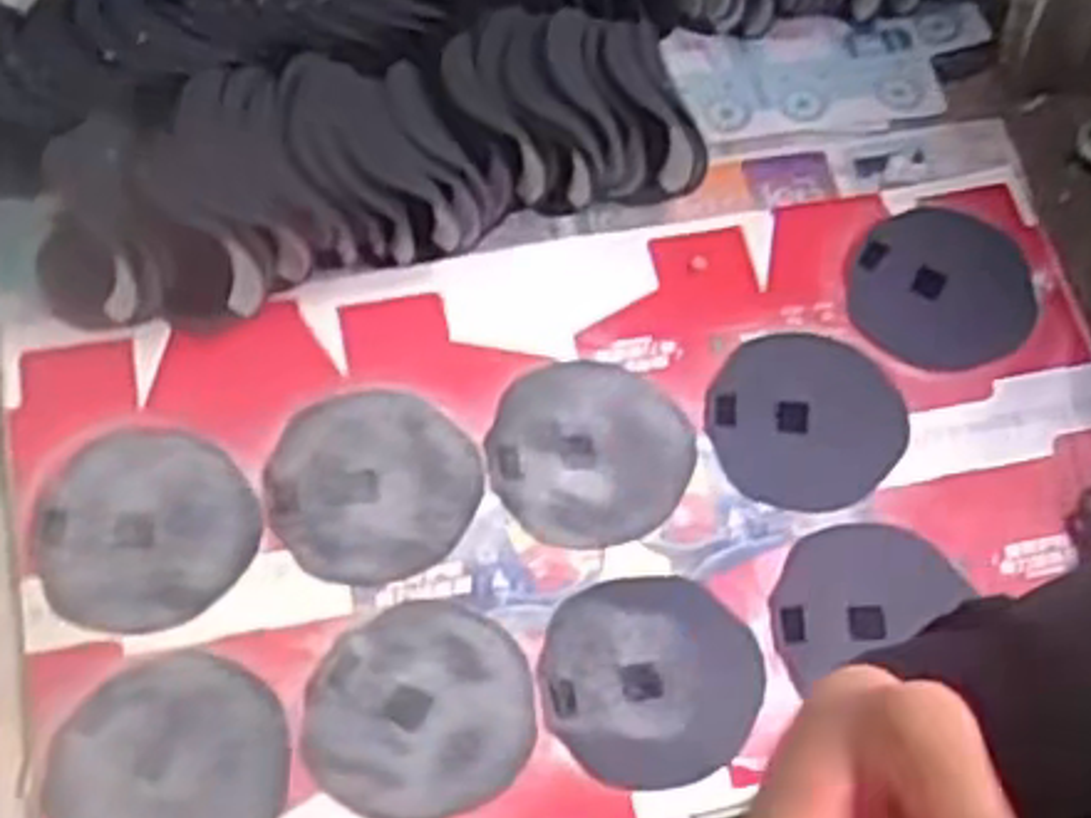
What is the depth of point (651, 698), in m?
0.93
